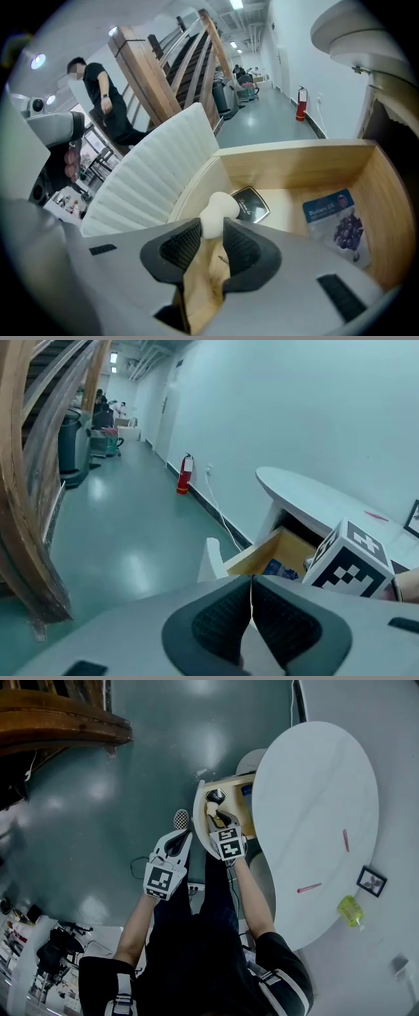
point x=338, y=381 distance from viewpoint (cm) ... 51.1
point x=139, y=443 distance from viewpoint (cm) ... 392.0
point x=148, y=488 distance from viewpoint (cm) ... 191.3
point x=242, y=502 distance from viewpoint (cm) ... 125.3
